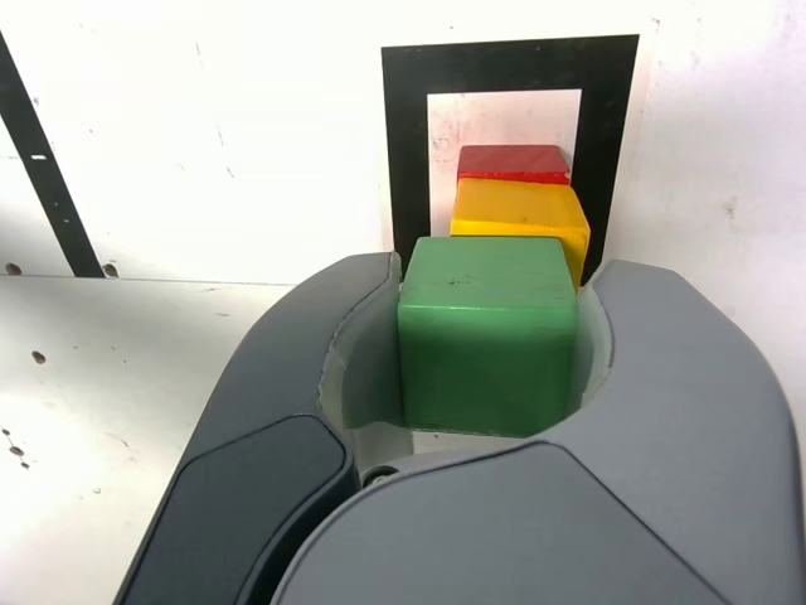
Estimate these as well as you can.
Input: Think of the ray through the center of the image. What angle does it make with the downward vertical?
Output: 32°
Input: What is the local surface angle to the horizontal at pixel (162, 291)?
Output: 0°
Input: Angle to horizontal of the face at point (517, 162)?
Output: 89°
